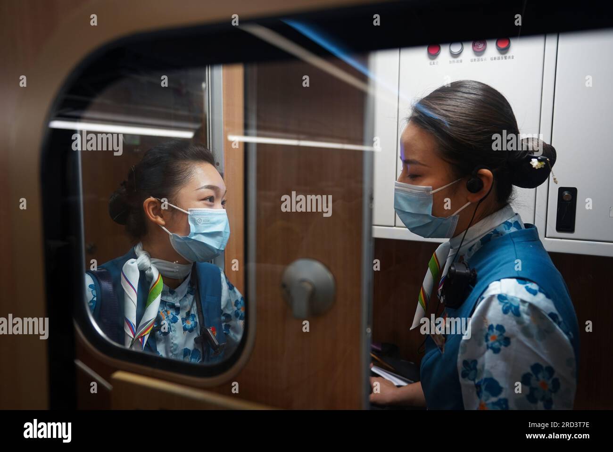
Q1. Is the blue surgical face mask seen at (422, 210) less than 40 inches away from where the picture was taken? (yes/no)
A1. Yes

Q2. Is the striped neck scarf seen at (462, 253) less than 40 inches away from where the picture was taken? (yes/no)
A2. Yes

Q3. Is the spot at (130, 254) less than 26 inches away from where the picture was taken? (yes/no)
A3. No

Q4. Is the woman wearing face mask seen at (486, 242) less than 54 inches away from where the picture was taken? (yes/no)
A4. Yes

